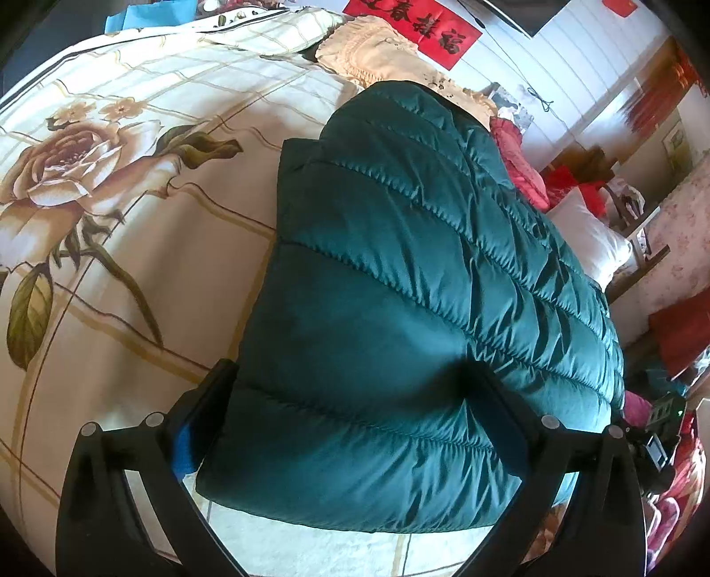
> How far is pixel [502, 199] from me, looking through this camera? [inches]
5.3
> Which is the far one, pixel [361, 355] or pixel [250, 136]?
pixel [250, 136]
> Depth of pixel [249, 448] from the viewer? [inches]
2.7
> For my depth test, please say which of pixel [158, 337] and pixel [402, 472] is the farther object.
pixel [158, 337]
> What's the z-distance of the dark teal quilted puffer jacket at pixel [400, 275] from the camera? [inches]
3.6
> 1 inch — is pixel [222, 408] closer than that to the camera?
no
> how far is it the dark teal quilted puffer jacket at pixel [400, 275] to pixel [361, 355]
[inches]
1.2
